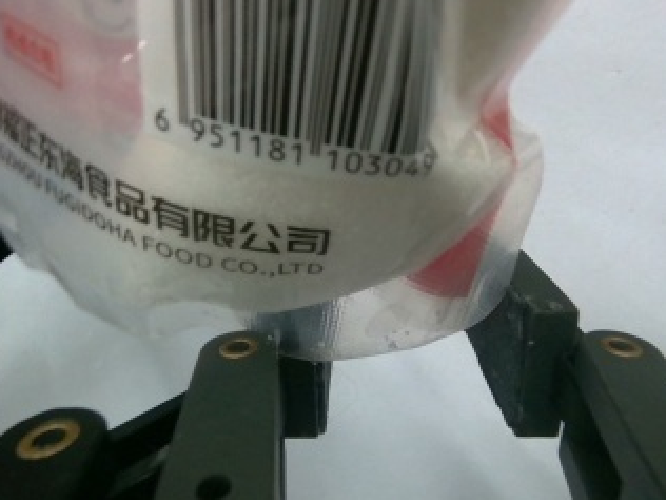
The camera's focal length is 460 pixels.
[INFO] depth of point 525,429: 3 in
[INFO] depth to point 3,277: 14 in
[INFO] further back: point 561,34 or point 572,157: point 561,34
